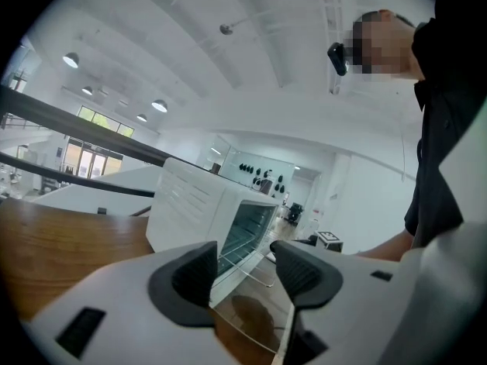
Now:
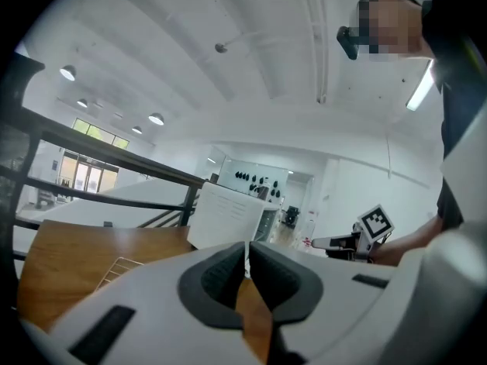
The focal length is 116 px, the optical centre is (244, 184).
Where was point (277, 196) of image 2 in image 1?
[281, 191]
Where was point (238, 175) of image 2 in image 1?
[242, 167]
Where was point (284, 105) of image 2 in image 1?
[294, 94]
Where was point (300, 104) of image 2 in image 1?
[311, 94]
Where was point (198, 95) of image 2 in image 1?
[203, 82]
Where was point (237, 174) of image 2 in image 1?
[241, 166]
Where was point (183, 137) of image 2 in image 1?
[187, 125]
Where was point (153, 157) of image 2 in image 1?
[157, 146]
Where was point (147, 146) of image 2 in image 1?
[152, 135]
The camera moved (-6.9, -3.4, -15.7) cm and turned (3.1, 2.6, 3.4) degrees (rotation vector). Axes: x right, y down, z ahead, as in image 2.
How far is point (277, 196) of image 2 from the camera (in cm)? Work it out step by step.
Match in image 1: (281, 191)
Lens distortion: small
Corrected for the turn = (281, 191) rotated by (-3.1, -2.6, -3.4) degrees = (276, 195)
Disparity in x = 276 - 277 = -1 px, too small to triangulate
Depth by eye ≈ 389.8 cm
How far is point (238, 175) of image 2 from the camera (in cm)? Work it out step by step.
Match in image 1: (242, 167)
Lens distortion: small
Corrected for the turn = (242, 167) rotated by (-3.1, -2.6, -3.4) degrees = (236, 174)
Disparity in x = 236 - 238 = -2 px, too small to triangulate
Depth by eye ≈ 462.0 cm
